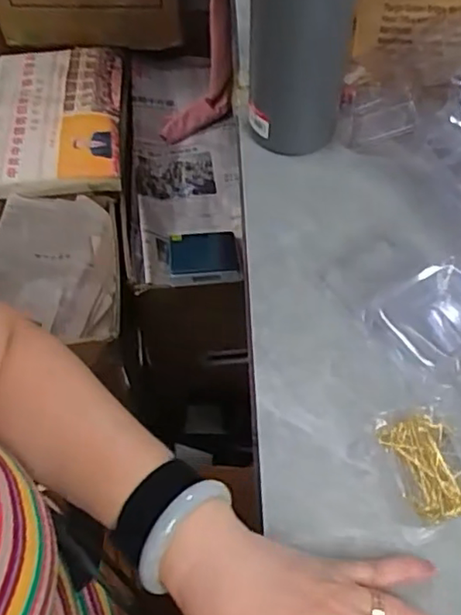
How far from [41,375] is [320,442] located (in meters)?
0.188

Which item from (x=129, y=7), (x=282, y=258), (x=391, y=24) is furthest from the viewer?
(x=129, y=7)

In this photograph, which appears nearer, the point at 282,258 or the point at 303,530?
the point at 303,530

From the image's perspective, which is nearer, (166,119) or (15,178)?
(15,178)

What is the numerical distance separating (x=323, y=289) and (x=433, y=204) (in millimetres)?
129

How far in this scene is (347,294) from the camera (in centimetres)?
47.7

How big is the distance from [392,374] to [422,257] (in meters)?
0.116

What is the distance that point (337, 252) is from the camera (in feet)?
1.648

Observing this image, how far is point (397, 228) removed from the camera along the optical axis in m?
0.516

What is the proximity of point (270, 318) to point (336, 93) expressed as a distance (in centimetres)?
22.3

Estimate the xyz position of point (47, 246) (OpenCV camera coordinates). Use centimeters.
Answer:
(-32.2, -10.7, 108.3)

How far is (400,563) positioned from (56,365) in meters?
0.244

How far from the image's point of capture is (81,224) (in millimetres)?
1047

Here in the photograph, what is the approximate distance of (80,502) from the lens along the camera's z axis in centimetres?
35.6

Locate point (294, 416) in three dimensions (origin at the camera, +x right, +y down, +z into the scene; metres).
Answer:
(0.045, 0.076, 0.415)

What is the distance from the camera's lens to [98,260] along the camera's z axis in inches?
44.86

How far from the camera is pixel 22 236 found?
104.1 centimetres

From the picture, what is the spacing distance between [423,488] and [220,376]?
2.576 ft

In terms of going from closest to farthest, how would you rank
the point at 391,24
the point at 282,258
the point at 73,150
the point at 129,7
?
the point at 282,258, the point at 391,24, the point at 73,150, the point at 129,7

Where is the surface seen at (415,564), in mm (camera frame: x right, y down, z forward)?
(110, 153, 350)

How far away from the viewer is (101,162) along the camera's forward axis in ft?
3.237

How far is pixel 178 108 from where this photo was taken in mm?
1181

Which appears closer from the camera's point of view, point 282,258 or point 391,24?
point 282,258
